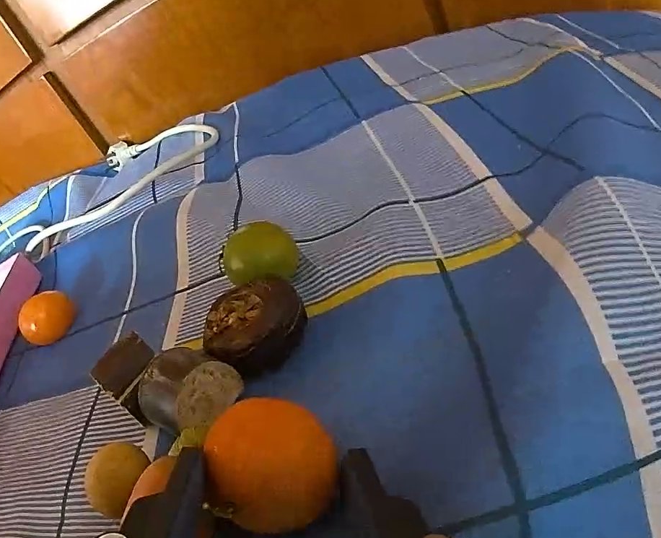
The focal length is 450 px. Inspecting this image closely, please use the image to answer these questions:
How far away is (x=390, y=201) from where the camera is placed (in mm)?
220

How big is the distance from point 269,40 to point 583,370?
41.1cm

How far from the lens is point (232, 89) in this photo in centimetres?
43.1

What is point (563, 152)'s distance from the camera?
19.6 cm

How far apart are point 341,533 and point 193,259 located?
0.581 ft

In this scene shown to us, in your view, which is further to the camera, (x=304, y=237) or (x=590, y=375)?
(x=304, y=237)

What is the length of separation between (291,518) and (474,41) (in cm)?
40.0

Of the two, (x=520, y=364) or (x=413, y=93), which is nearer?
(x=520, y=364)

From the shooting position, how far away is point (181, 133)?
0.386 m

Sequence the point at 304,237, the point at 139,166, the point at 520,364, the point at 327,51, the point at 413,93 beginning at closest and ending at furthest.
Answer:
1. the point at 520,364
2. the point at 304,237
3. the point at 413,93
4. the point at 139,166
5. the point at 327,51

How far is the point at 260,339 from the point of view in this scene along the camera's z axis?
0.156 m

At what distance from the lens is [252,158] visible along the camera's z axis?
307 mm

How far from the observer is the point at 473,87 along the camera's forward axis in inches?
11.30

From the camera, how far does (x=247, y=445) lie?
10.3 cm

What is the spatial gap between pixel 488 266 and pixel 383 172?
9.7cm

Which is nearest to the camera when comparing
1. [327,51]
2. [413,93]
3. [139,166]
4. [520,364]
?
[520,364]

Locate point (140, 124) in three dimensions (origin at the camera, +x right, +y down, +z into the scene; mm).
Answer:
(-199, -164, 436)

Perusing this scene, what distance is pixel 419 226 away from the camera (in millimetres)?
200

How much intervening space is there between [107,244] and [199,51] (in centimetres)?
23.1

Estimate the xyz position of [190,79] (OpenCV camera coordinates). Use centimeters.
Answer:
(-13.6, -20.1, 41.6)

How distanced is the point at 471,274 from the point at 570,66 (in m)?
0.198

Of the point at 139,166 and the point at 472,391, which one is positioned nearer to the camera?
the point at 472,391

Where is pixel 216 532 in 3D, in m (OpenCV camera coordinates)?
(-0.034, 0.081, 0.117)
